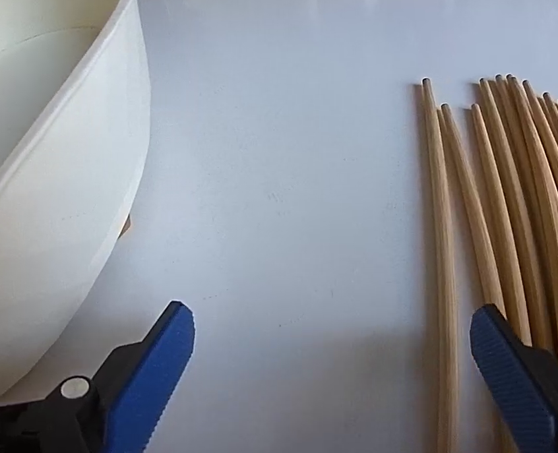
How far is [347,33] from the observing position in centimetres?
22.7

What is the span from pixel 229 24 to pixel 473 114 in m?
0.170

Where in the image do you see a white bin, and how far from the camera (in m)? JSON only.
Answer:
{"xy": [95, 179], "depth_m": 0.124}

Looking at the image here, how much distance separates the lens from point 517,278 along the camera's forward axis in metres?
0.131

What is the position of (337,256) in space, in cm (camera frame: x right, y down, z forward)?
(2.2, 1.1, 15.2)

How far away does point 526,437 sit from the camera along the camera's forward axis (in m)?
0.067

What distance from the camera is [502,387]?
0.083 metres

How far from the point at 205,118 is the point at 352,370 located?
140 mm

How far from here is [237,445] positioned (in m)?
0.121

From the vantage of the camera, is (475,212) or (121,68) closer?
(121,68)

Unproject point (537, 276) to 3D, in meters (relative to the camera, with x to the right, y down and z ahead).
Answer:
(0.097, 0.021, 0.130)

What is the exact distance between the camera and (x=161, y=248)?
163 millimetres

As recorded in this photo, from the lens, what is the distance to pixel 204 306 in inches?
5.84

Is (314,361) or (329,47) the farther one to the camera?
(329,47)

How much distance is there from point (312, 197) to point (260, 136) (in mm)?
44

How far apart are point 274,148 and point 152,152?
62mm

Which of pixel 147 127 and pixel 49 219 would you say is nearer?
pixel 49 219

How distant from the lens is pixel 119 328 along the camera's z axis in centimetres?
14.7
